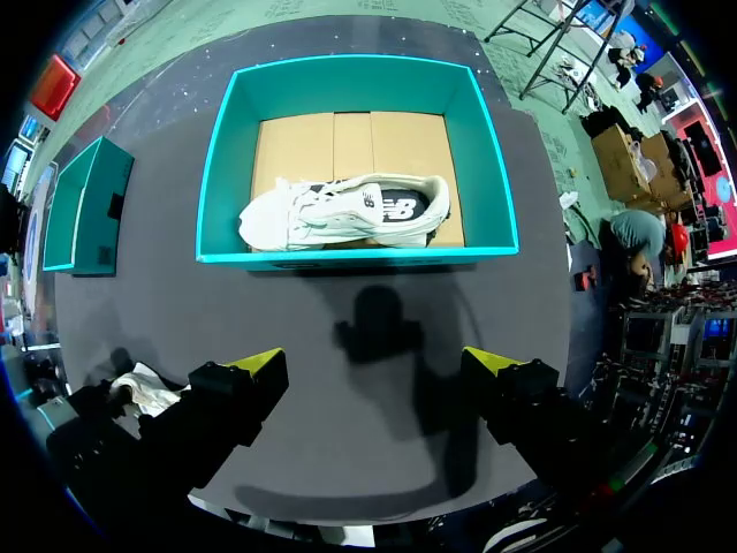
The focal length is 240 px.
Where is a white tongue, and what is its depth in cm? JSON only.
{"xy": [362, 202], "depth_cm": 28.5}
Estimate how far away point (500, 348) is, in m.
0.378
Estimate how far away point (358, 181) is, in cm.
28.0
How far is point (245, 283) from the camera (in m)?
0.354
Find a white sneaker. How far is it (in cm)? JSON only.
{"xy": [397, 210], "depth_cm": 33.3}
